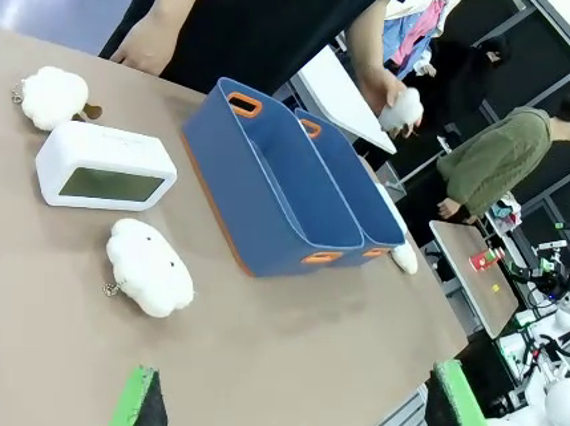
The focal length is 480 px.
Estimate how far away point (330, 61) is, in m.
1.909
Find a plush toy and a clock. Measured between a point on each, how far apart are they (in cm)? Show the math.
Plush toy: pixel (149, 272), depth: about 41.0 cm
Clock: pixel (93, 166), depth: about 39.5 cm
Gap in the image plane: about 10.6 cm
Depth gap = 41.0 - 39.5 = 1.5 cm
Total distance = sqrt(gap in the image plane^2 + depth gap^2) = sqrt(10.6^2 + 1.5^2) = 10.7 cm
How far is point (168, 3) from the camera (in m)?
0.640
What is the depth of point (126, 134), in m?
0.445
